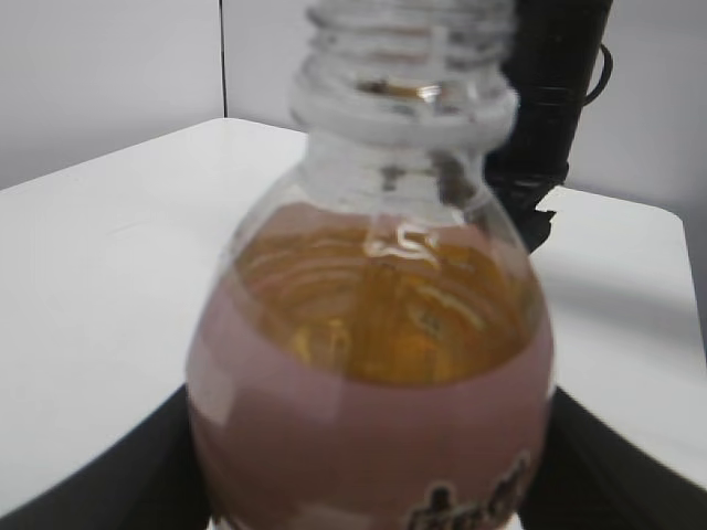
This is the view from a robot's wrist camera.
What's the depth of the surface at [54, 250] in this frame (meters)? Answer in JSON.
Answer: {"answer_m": 0.373}
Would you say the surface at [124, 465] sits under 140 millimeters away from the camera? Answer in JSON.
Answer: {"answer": true}
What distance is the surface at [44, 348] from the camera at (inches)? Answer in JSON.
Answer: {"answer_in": 11.5}
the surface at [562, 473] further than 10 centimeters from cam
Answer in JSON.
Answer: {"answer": false}
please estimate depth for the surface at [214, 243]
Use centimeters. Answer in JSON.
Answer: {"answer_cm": 41.2}
